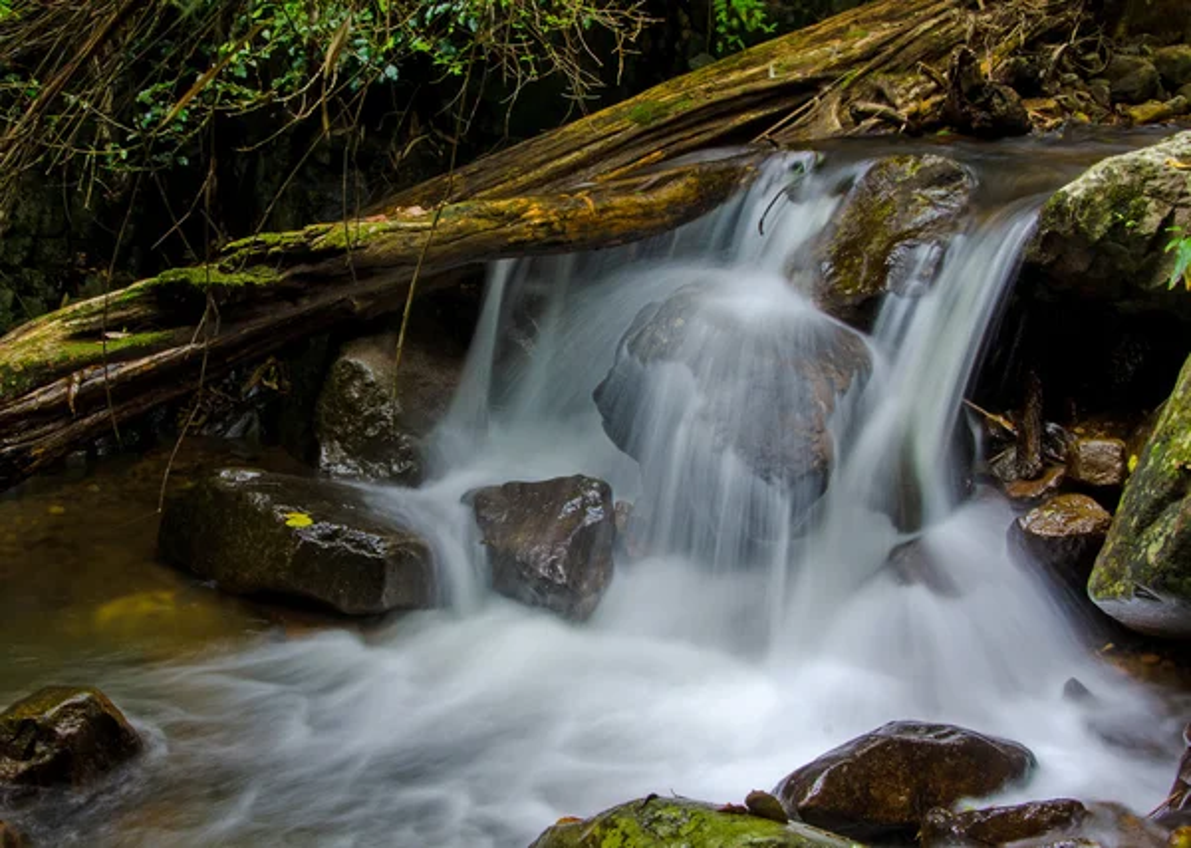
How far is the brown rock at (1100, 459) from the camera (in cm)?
492.2
